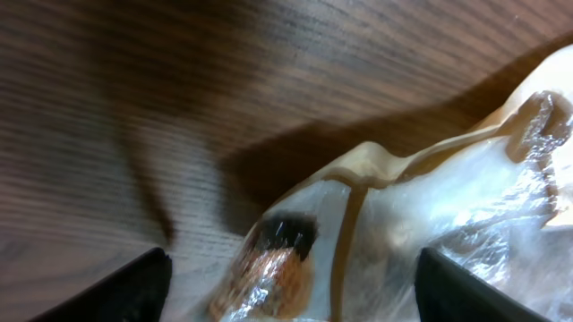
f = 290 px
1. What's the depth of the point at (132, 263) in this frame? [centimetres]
7.7 centimetres.
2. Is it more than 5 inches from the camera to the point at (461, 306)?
No.
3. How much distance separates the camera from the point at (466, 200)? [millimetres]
99 millimetres.
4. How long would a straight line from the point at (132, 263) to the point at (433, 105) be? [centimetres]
10.0 centimetres.
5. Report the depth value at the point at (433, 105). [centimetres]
9.2 centimetres.
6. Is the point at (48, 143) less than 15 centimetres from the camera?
Yes.
